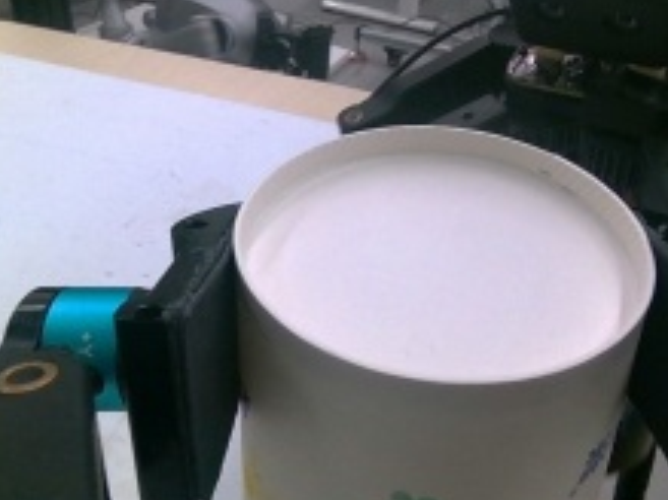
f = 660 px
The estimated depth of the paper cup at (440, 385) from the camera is 7.2 centimeters.
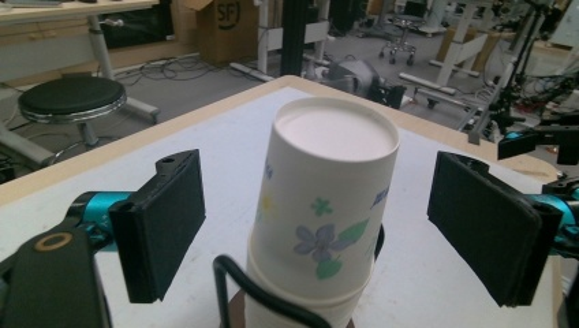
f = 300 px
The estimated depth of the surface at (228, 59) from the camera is 252.8 centimeters.
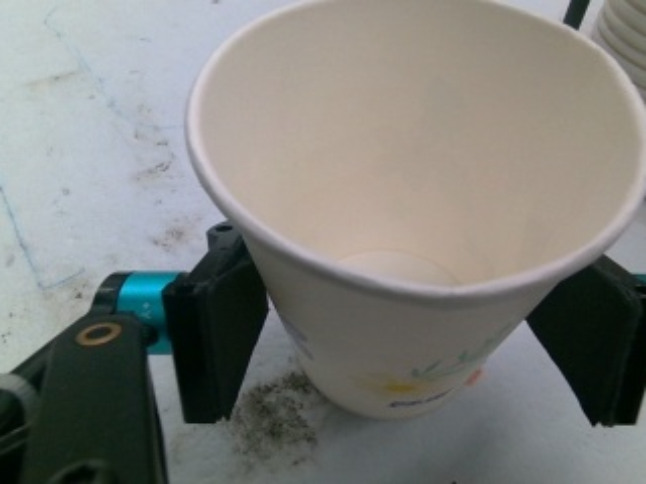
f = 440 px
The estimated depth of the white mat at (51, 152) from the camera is 19.3 centimeters.
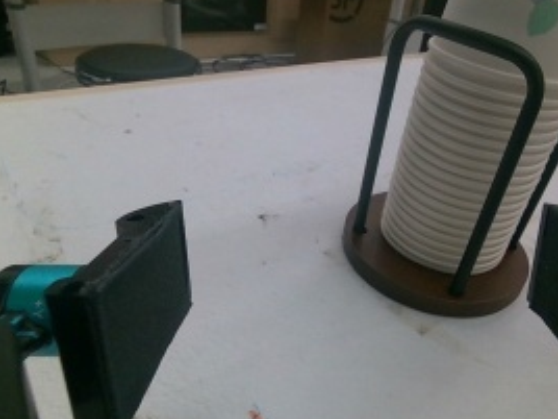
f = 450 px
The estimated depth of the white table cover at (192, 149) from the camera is 35.6 centimeters.
